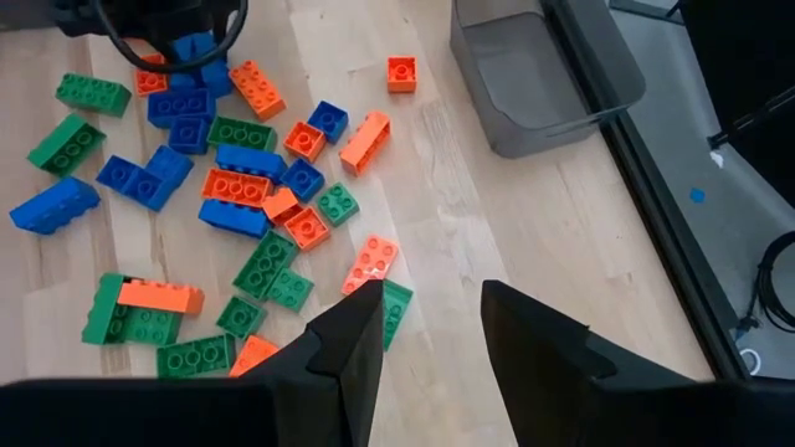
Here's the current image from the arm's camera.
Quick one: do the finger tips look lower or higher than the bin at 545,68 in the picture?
lower
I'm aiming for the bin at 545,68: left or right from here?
right
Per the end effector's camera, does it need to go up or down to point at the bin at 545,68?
up
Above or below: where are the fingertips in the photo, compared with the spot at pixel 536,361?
above
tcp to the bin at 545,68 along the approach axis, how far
411 millimeters
